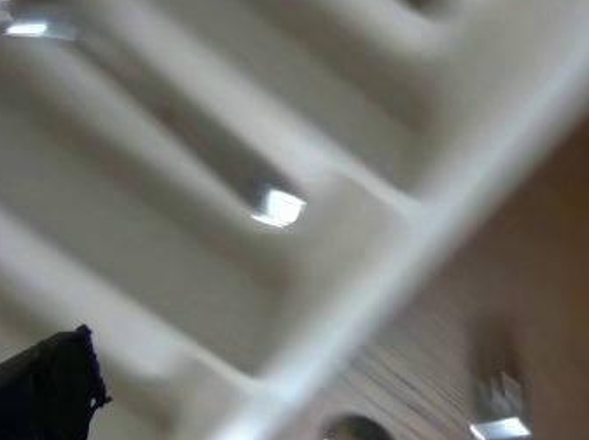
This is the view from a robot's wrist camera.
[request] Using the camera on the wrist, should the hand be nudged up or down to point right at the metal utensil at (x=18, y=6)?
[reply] up
